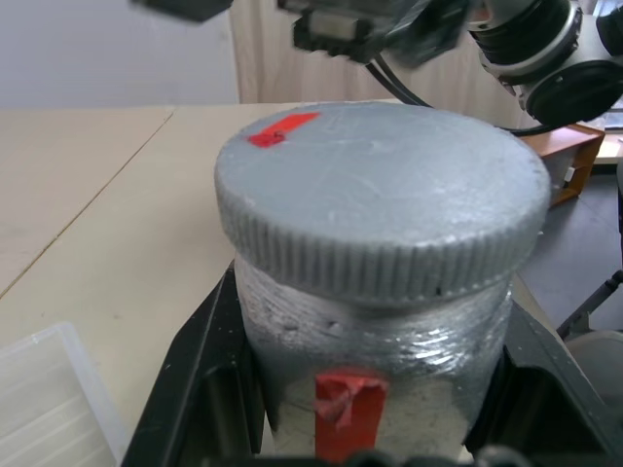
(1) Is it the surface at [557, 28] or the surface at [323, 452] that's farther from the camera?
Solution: surface at [557, 28]
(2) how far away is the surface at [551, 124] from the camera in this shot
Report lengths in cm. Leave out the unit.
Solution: 30.1
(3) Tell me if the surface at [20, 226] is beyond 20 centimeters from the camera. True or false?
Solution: True
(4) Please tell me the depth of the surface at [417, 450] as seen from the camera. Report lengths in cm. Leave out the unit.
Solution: 6.5
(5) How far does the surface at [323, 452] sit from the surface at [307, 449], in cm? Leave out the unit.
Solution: 0.4
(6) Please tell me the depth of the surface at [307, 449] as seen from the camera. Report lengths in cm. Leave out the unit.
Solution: 6.8
